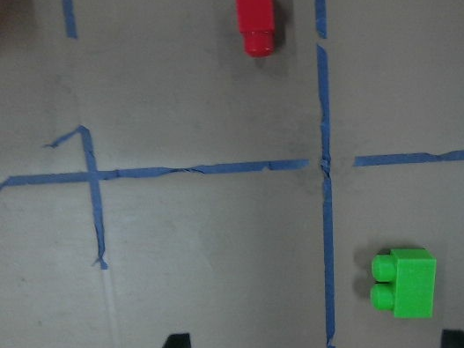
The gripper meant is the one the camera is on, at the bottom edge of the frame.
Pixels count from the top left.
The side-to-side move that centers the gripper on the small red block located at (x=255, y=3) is 37 mm to the left.
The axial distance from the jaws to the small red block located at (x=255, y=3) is 216 mm.
